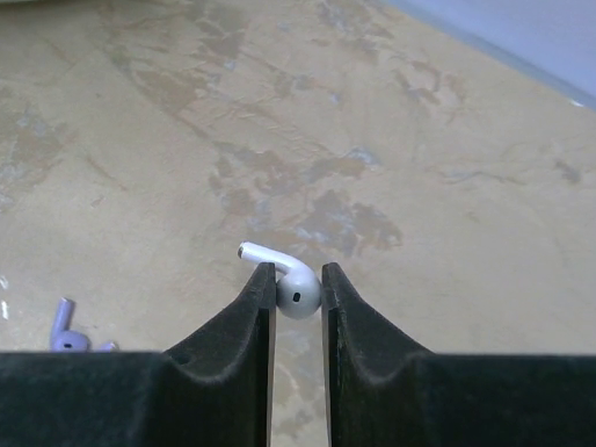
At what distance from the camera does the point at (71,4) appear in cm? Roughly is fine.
It's 31 cm away.
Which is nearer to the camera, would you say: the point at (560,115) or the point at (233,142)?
It's the point at (233,142).
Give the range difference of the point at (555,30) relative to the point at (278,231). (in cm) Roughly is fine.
It's 8 cm deeper.
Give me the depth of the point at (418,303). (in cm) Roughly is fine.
About 28 cm.
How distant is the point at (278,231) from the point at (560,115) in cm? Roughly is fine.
roughly 25 cm
